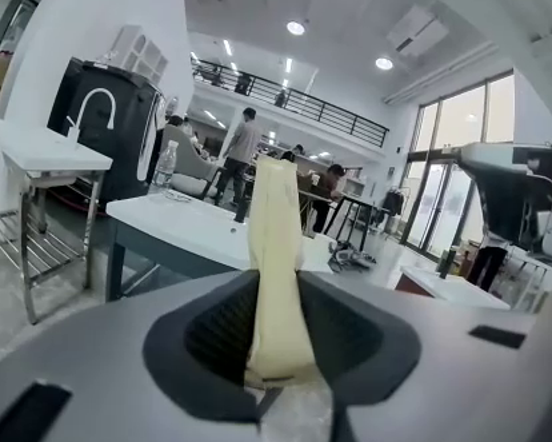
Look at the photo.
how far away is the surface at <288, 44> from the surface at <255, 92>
About 6.4 feet.
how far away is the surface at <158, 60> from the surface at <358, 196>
About 11.6 feet.
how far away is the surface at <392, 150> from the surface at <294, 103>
About 11.7 feet.
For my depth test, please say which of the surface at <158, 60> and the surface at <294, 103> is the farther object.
The surface at <294, 103>.
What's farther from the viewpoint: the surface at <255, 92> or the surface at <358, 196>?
The surface at <255, 92>.
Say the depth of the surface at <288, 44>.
About 15.7 feet.
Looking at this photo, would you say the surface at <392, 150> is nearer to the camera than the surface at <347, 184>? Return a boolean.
False
